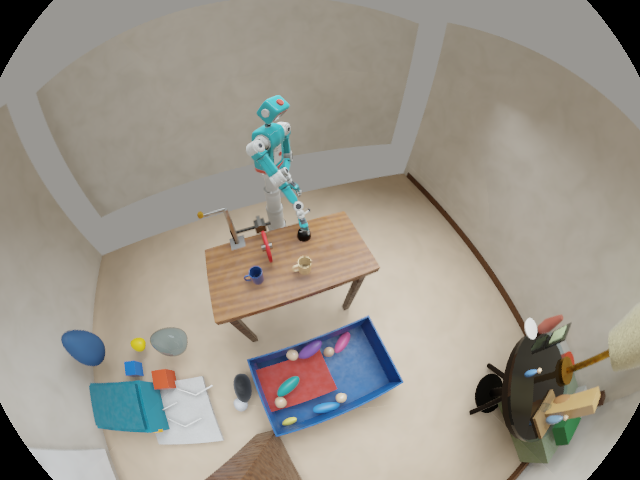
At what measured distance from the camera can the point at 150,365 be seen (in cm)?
137.0

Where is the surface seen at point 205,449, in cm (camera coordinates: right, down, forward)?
(-95.4, 174.6, 100.5)

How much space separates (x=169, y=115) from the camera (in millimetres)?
2035

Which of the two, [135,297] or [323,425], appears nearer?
[323,425]

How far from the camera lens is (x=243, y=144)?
290.7 centimetres

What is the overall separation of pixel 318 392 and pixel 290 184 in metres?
1.512

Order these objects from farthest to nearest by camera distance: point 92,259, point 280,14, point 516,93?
point 92,259
point 280,14
point 516,93

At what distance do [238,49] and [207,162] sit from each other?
1.729 meters

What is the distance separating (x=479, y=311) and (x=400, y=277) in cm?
108.7

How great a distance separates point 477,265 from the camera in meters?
2.295

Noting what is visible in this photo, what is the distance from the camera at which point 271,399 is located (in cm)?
128.9

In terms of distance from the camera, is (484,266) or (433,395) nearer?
(433,395)

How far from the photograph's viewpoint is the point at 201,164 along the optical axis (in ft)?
9.297

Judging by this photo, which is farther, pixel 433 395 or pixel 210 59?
pixel 210 59

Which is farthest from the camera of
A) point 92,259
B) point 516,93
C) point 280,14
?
point 92,259

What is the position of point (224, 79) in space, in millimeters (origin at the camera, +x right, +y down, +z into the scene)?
(-1214, -2040, 2032)

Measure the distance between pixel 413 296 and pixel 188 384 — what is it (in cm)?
230.4

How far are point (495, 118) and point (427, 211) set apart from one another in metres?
1.618

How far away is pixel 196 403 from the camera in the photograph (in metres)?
1.238

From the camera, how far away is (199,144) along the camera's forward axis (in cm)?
257.9

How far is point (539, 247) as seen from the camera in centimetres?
145.2

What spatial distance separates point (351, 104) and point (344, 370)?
3612 mm

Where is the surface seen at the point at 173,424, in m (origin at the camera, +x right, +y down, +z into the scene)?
(-1.259, 1.586, 1.060)
